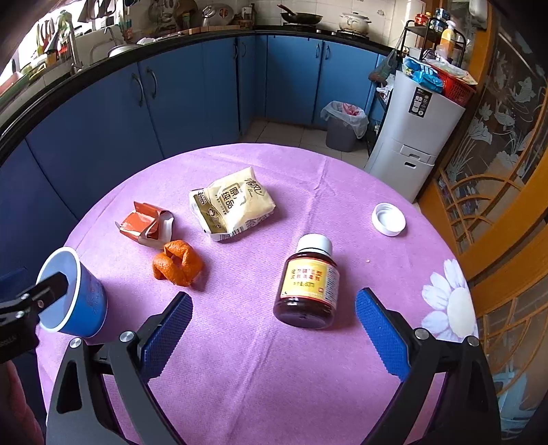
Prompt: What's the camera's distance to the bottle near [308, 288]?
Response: about 12.9 centimeters

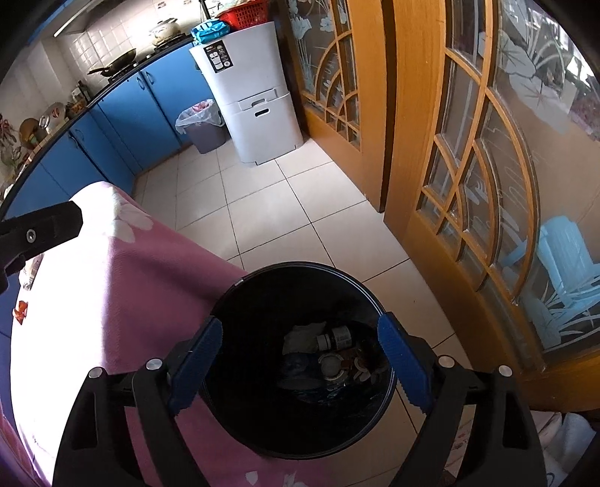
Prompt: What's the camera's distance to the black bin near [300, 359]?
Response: about 36.0 centimeters

